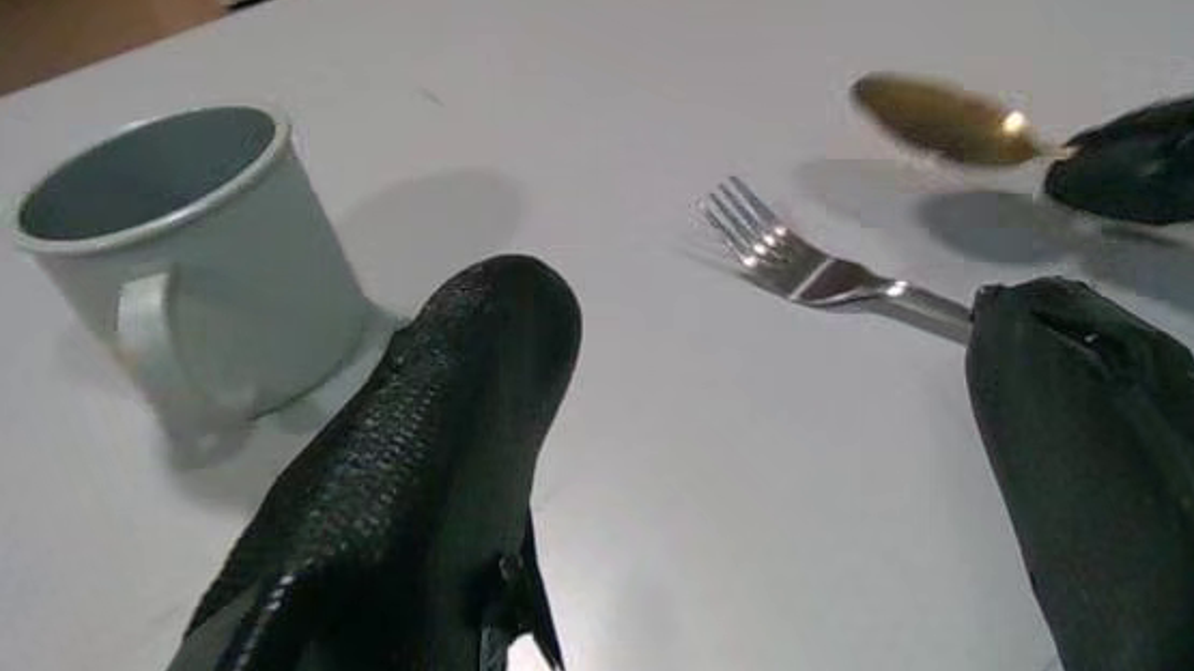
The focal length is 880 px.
the gold spoon maximum length (m) ... 0.072
the gold spoon width (real) (m) ... 0.021
the silver fork at (782, 261) depth estimate (m) ... 0.307
the silver fork at (782, 261)–the gold spoon at (939, 119) distance (m) ... 0.072
